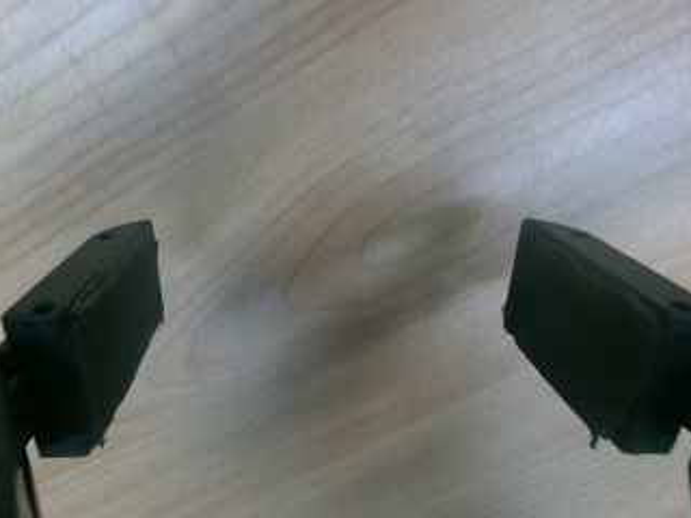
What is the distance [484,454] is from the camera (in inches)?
5.27

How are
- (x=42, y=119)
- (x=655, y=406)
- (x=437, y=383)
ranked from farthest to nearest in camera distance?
(x=437, y=383) → (x=42, y=119) → (x=655, y=406)

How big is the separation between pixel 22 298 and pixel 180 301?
53 millimetres

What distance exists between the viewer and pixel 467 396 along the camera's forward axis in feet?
0.424

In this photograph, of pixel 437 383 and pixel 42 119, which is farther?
pixel 437 383

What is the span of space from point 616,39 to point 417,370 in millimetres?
89

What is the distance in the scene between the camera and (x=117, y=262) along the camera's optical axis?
0.267 feet

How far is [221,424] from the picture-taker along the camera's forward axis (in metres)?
0.130

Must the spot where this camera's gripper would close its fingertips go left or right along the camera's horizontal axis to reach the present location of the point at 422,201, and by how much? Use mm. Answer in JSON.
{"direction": "right", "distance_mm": 24}

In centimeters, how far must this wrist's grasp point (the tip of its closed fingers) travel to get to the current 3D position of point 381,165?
2.3

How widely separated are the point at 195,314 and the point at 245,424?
35 millimetres

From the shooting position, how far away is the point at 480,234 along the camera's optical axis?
11.8 centimetres

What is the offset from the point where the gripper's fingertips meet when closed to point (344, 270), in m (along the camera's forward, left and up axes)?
(0.011, -0.005, -0.008)

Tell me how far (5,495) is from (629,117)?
0.434 ft

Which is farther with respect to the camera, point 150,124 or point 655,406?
point 150,124

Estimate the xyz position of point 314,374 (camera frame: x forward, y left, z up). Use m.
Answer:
(0.126, 0.009, -0.031)

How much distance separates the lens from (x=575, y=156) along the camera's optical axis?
114 mm

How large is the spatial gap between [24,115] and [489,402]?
0.139 meters

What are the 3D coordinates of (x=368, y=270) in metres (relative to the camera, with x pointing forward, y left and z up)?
(0.119, -0.005, -0.003)

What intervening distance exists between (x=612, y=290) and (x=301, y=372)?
0.253 ft

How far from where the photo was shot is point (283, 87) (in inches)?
4.23

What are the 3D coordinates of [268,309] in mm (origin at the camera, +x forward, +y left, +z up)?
(121, 20, -13)

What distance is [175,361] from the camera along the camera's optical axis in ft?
0.408

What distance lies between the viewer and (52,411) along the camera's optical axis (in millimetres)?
68

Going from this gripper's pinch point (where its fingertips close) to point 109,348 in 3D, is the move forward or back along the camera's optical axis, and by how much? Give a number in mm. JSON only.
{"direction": "back", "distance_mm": 32}

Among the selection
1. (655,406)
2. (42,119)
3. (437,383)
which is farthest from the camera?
(437,383)

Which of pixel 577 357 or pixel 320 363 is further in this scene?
pixel 320 363
